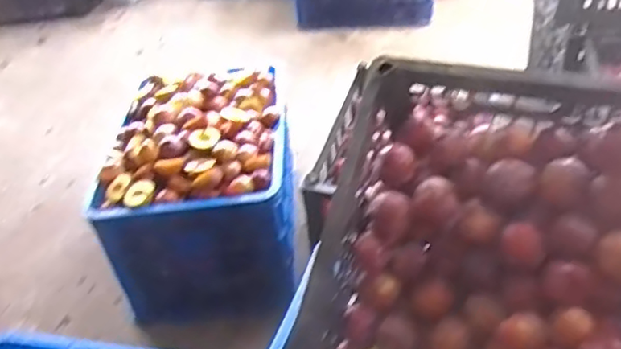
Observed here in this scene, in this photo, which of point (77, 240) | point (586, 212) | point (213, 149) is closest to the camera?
point (586, 212)

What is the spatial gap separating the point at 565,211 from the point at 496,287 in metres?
0.118

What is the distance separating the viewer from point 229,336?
1.254 metres

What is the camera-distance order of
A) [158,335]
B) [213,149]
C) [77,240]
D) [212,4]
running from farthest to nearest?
[212,4] → [77,240] → [158,335] → [213,149]

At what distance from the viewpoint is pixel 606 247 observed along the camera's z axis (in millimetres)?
634

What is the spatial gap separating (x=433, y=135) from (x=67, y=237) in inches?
41.62

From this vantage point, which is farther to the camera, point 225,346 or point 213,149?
point 225,346

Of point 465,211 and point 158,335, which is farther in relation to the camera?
point 158,335

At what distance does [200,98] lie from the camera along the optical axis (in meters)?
1.231

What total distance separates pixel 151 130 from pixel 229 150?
0.205 meters

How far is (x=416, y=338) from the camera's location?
73.1 cm

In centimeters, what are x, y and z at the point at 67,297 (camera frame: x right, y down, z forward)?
(-53.5, 27.0, 130.3)

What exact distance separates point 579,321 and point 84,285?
106.6 cm

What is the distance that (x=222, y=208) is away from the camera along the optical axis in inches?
43.10

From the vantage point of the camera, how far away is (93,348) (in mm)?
820

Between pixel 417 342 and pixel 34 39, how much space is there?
2221mm

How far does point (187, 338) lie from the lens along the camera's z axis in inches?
49.63

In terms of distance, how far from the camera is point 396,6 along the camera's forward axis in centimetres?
248.3

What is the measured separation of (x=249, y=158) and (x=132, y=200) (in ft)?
0.744

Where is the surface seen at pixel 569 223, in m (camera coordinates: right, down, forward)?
(0.295, 0.056, 0.674)

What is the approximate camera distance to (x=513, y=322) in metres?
0.652

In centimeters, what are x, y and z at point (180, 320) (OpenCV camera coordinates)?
(-27.2, 30.6, 124.0)

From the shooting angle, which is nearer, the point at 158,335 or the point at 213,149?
the point at 213,149
